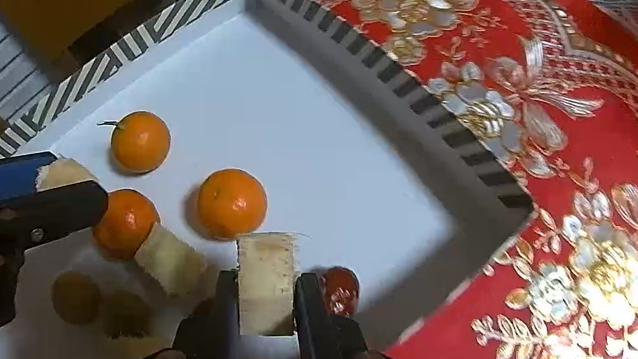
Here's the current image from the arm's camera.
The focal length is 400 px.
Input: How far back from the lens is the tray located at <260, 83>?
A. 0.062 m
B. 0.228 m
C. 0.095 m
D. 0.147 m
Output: B. 0.228 m
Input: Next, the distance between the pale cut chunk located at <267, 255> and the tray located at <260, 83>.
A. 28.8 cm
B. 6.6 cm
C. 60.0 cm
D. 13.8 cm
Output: D. 13.8 cm
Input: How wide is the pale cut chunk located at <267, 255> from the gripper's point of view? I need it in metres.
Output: 0.015 m
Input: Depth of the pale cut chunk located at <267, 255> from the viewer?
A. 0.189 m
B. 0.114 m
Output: B. 0.114 m
